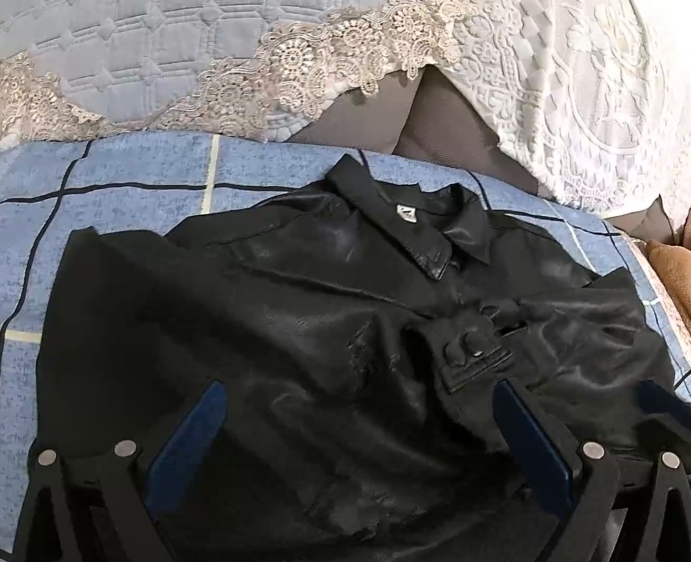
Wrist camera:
The depth of the black leather jacket near (340,346) is 16.5 centimeters.
The actual distance between the black leather jacket near (340,346) and the spot at (288,58) is close to 28.4 centimeters.
Looking through the camera, the blue checked bedspread near (114,188) is about 23.5 centimeters away.
The depth of the spot at (384,372) exceeds that of the spot at (196,329) by 2.4 centimeters.
The spot at (313,194) has a depth from the camera of 27.6 centimeters.
The actual distance between the spot at (584,331) and the blue checked bedspread near (114,188) is close to 46.2 centimeters.
Relative to the camera, the spot at (172,458) sits at a depth of 6.7 centimeters.
Along the camera's viewing axis, the spot at (584,331) is 24.3 centimeters out.
